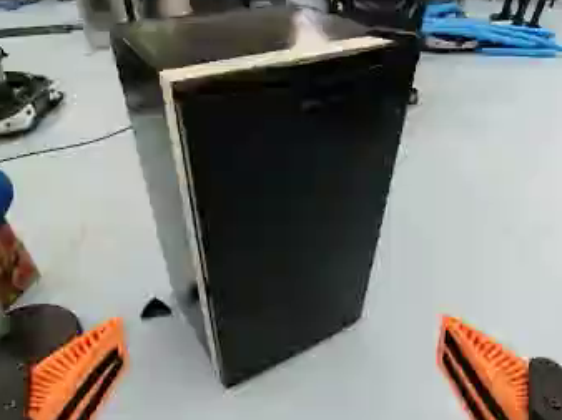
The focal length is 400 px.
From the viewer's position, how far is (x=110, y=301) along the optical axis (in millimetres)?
1226

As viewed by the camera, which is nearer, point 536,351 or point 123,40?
point 123,40

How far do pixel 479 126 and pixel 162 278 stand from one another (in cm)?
191.5

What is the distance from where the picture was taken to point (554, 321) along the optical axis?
1.185 m

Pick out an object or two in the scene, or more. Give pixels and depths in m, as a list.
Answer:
- fridge (298, 200): 0.756 m

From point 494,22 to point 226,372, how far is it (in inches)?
149.48

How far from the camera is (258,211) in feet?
2.356

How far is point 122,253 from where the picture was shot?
1.402 m

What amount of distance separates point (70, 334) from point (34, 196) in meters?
0.919

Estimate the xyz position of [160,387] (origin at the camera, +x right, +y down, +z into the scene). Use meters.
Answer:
(-0.311, 0.461, 0.990)

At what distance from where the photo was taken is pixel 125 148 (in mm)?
2023

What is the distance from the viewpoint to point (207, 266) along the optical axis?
0.728 meters

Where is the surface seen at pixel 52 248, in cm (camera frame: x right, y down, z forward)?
(-82.8, 14.1, 142.3)

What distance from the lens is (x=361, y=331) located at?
1.141m

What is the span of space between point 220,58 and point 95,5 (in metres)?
3.242

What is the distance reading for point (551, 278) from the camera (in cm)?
132.8

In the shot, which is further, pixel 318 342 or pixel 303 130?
pixel 318 342

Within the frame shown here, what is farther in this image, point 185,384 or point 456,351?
point 185,384
